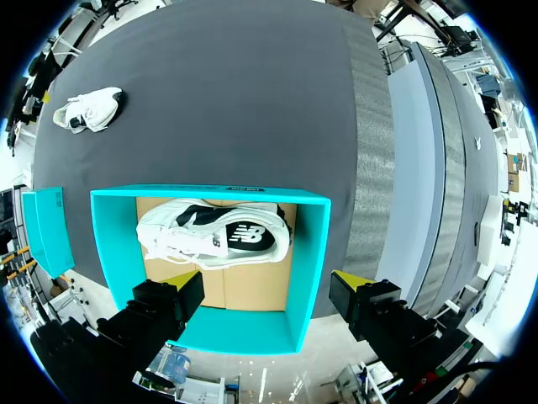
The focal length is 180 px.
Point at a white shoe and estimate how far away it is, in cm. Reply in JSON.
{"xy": [183, 231], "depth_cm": 25.2}
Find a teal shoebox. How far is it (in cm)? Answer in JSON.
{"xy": [215, 330], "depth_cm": 29.8}
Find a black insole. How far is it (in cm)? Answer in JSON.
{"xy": [247, 236], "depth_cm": 28.6}
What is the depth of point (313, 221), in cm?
25.0
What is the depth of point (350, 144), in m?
0.335
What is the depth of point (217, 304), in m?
0.367
